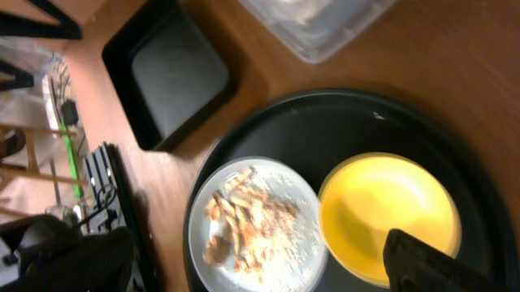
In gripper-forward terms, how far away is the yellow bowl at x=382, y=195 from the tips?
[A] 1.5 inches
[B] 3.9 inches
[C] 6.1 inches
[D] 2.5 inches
C
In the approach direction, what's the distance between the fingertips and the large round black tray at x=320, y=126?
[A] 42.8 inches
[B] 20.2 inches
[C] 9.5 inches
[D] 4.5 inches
C
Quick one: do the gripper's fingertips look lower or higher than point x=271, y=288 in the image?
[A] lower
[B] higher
B
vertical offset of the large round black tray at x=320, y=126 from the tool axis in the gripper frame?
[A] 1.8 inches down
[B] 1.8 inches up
A
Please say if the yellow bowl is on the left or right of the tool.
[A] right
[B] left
A
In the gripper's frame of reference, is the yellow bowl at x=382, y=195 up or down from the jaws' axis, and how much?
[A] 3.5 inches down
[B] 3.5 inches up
A
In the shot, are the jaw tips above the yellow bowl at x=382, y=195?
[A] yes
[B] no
B
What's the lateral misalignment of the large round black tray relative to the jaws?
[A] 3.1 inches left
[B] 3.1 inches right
B
